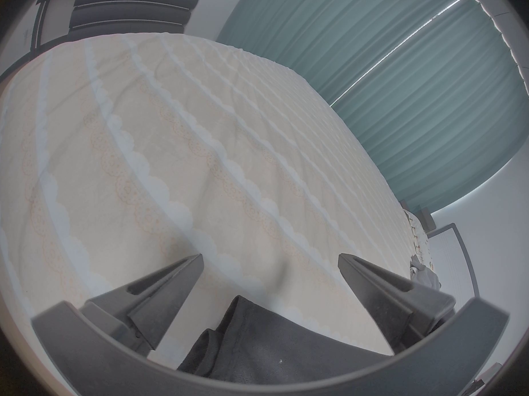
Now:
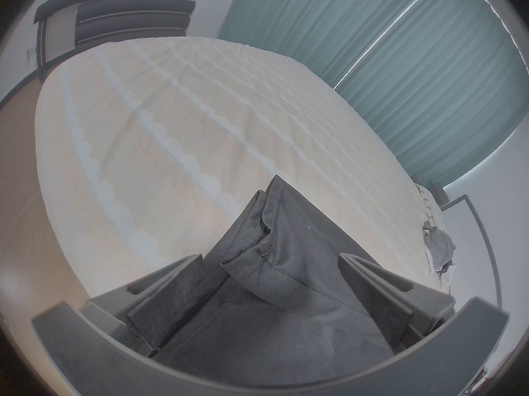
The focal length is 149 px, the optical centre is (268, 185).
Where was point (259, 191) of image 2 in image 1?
[209, 328]
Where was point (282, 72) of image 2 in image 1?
[278, 85]
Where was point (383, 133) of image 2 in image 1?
[376, 155]
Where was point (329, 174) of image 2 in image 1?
[322, 248]
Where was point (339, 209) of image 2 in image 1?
[329, 301]
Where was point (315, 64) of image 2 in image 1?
[314, 77]
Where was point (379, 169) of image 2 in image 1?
[375, 209]
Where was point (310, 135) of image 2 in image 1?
[303, 185]
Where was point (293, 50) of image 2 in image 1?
[293, 61]
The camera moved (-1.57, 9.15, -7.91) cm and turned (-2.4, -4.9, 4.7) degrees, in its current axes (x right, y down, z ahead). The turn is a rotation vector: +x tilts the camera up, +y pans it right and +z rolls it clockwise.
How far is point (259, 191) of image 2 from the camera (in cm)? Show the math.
Same point in image 1: (209, 328)
Lens distortion: too large to triangulate
Estimated depth ≈ 15.9 cm
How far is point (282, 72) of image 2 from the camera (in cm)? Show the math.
Same point in image 1: (278, 85)
Lens distortion: too large to triangulate
Estimated depth ≈ 49.6 cm
